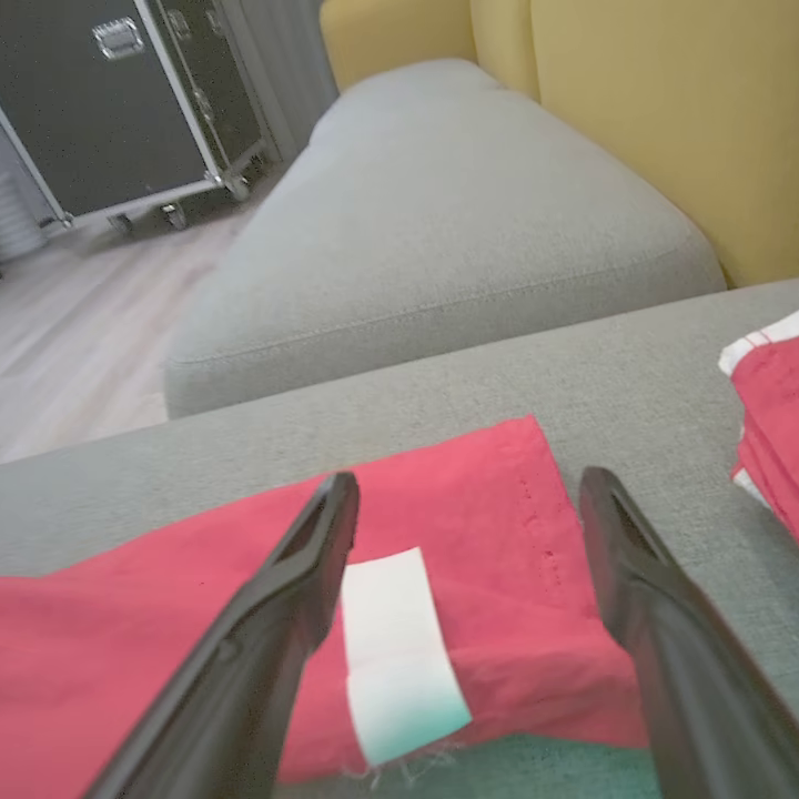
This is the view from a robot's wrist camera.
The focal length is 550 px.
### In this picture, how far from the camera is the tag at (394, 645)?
The tag at (394, 645) sits about 14.6 cm away.

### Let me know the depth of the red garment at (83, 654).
Approximately 17.4 cm.

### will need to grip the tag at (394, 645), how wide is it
I'd put it at 2.6 cm.

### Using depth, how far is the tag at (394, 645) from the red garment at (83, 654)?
I get 10.9 cm.

